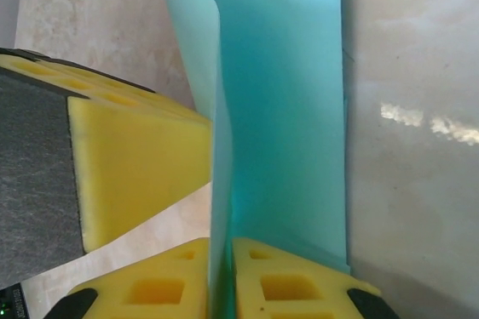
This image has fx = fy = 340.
With depth held fixed, what translation aligns the gripper with the paper at (290, 106)?
A: right: 18 mm, then down: 37 mm B: right: 18 mm, then up: 37 mm
B: right: 18 mm, then up: 37 mm
Along the approach axis only, how far from the fingertips to the paper at (290, 106)? (Unit: mm)
16 mm
